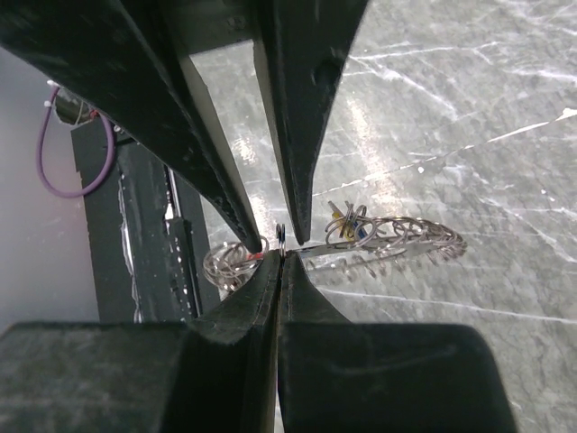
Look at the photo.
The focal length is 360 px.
Operator: Find the distance between the point at 83,120 and the camera. Use millimeters. Answer in a sentence.
Robot: It's 487 mm away.
Operator: Can you measure the point at 126,306 to the point at 418,51 (millimeters)? Tell me briefly.
Robot: 459 mm or so.
Operator: Does the camera see the point at 418,51 at a greater distance than the point at 548,176? (yes/no)
Robot: Yes.
Operator: What's the distance to the point at 47,198 from the camera position (millimeters)? Answer in a sentence.
Robot: It's about 476 mm away.
Operator: The point at 297,270 or the point at 126,306: which one is nearer the camera? Answer in a sentence.
Robot: Pretty sure it's the point at 297,270.
Operator: What depth does the camera see the point at 382,282 at (millimeters)? Tell me briefly.
Robot: Around 370 mm.
Operator: How far is the point at 382,282 away from the point at 47,198 (millimeters)? Answer in a sentence.
Robot: My estimate is 450 mm.
Operator: Estimate how far the point at 83,120 lies from the point at 297,270 in the physical scene. Use millimeters. Answer in a sentence.
Robot: I'd say 495 mm.
